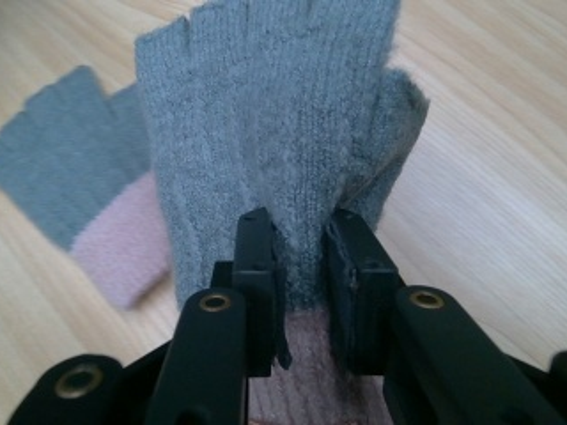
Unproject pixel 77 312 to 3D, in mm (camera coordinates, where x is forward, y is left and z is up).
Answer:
(211, 117, -57)

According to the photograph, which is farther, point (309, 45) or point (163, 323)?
point (163, 323)

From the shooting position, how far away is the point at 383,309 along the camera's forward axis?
76 mm

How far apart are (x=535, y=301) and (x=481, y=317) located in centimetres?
2.9

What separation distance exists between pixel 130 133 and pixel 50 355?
134 millimetres

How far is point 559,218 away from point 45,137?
0.30 meters

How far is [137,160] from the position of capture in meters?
0.22

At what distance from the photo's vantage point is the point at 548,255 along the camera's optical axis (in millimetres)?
204

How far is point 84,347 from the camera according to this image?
20.7cm

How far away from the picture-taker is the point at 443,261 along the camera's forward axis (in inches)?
8.08

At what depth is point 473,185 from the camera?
0.698 ft

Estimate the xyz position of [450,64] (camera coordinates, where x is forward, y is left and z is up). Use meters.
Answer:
(0.228, -0.097, 0.086)

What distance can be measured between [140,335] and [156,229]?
0.196 feet

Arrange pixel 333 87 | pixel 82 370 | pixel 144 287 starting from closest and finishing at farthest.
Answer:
pixel 82 370 < pixel 333 87 < pixel 144 287

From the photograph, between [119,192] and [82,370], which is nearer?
[82,370]

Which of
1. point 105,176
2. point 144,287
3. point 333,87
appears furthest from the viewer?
point 105,176

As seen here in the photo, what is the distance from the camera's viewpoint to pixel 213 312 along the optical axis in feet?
0.22

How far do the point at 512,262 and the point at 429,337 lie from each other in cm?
17.1

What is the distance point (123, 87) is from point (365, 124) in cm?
19.6

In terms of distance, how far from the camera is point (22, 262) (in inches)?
8.65

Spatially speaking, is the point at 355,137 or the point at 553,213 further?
the point at 553,213

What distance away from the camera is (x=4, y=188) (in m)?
0.23

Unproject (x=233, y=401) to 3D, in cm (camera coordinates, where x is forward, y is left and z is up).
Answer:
(4.9, 0.7, -2.4)
